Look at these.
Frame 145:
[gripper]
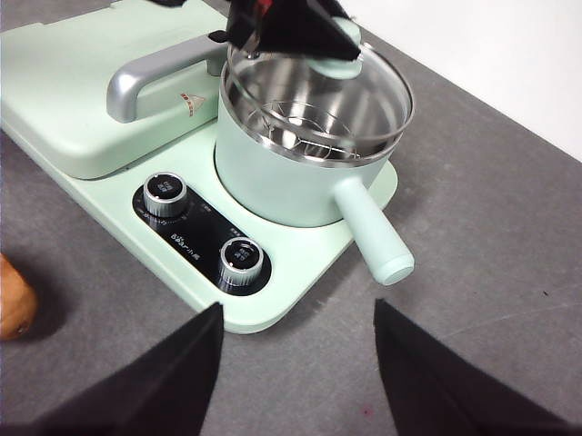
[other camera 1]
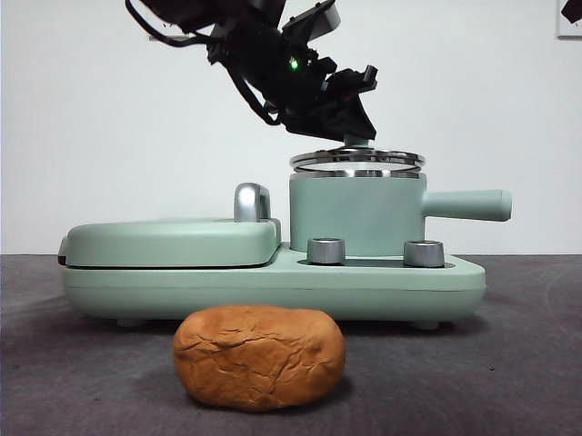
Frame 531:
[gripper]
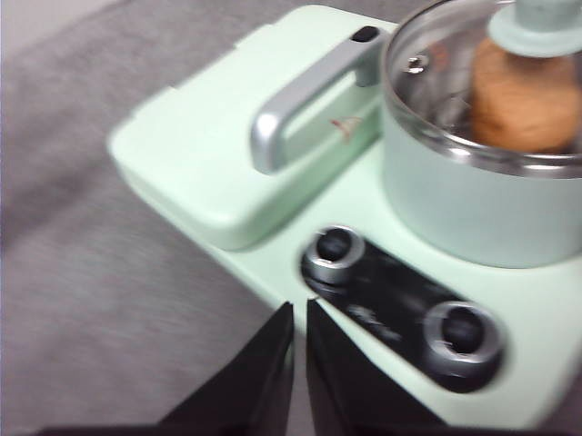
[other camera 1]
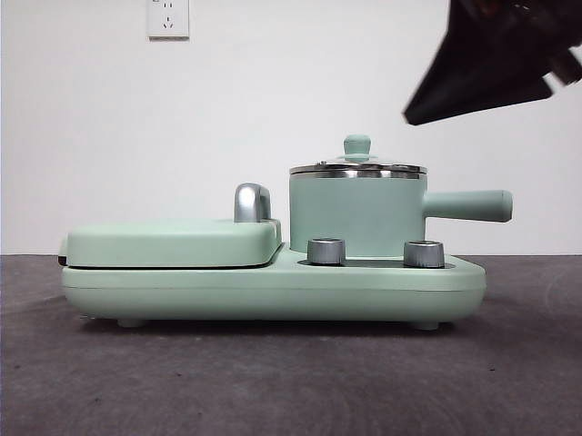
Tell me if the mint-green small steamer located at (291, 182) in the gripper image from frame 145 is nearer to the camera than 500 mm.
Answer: yes
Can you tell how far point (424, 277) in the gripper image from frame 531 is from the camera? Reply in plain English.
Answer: Roughly 250 mm from the viewpoint.
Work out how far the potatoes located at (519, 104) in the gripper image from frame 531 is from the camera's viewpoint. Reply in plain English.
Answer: I'd say 218 mm.
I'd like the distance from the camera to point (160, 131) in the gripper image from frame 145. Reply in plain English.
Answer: Roughly 367 mm.
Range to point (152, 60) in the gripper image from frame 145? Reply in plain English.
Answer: The camera is 340 mm from point (152, 60) in the gripper image from frame 145.
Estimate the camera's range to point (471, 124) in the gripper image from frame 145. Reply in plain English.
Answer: It's about 630 mm away.
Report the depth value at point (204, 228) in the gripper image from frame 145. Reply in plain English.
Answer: Estimated at 340 mm.
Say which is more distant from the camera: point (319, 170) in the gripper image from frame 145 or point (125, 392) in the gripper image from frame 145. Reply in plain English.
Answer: Point (319, 170) in the gripper image from frame 145 is farther.
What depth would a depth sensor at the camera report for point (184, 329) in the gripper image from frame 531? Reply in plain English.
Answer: The camera is 315 mm from point (184, 329) in the gripper image from frame 531.
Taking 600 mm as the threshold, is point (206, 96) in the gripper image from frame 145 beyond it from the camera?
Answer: no
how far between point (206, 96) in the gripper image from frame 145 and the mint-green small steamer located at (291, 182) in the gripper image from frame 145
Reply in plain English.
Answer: Estimated: 145 mm.
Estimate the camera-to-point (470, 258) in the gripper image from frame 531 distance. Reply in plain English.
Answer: I'd say 251 mm.
